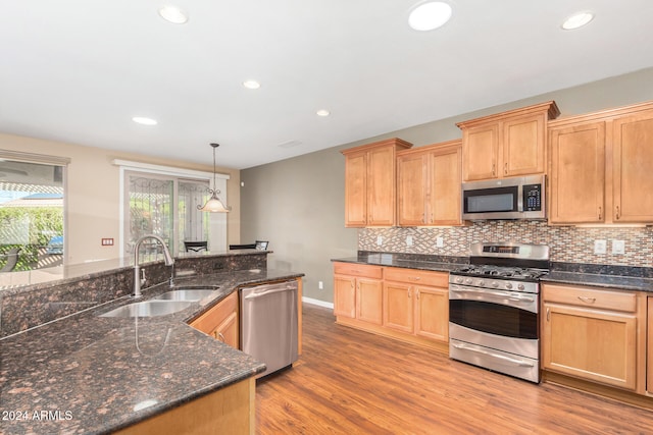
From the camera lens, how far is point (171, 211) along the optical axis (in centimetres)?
595

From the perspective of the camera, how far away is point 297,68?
99.0 inches

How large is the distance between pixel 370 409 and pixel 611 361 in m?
1.86

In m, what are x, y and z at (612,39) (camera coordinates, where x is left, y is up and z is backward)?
(-2.03, 1.27, -2.16)

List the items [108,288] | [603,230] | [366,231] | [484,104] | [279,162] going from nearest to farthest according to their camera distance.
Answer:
[108,288]
[603,230]
[484,104]
[366,231]
[279,162]

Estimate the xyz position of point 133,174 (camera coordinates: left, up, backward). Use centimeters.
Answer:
(344, 76, -543)

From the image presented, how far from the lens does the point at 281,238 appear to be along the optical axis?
5.99 metres

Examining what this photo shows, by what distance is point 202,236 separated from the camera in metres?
6.38

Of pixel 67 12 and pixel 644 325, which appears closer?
pixel 67 12

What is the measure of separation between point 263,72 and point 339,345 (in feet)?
9.35

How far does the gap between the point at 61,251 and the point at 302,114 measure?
418cm

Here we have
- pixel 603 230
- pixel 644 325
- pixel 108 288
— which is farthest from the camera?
pixel 603 230

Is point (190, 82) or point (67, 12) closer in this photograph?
point (67, 12)

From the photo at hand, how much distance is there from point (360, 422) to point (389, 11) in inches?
104

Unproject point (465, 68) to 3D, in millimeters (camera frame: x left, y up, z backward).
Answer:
(-1164, 1245, -2545)

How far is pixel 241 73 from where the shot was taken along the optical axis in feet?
8.55

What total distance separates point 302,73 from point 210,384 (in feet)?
8.02

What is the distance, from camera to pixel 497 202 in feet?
9.98

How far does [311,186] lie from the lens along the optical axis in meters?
5.38

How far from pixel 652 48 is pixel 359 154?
2.81 meters

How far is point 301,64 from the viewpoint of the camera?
2.46 metres

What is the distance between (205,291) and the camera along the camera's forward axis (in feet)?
7.22

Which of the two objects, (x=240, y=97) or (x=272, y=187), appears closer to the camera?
(x=240, y=97)
